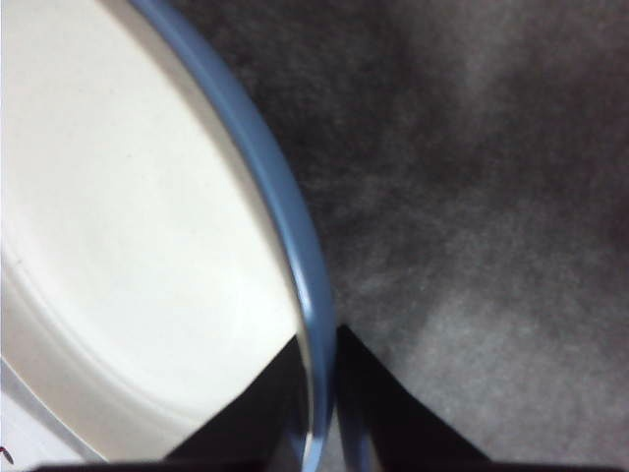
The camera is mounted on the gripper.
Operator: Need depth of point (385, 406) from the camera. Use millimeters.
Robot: 80 millimeters.
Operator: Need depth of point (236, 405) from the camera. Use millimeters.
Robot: 81 millimeters.
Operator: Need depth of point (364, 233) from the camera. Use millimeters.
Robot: 129 millimeters.
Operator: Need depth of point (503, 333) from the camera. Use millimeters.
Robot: 119 millimeters.
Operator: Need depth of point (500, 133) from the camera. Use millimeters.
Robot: 101 millimeters.
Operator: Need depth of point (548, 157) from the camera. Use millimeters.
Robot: 98 millimeters.
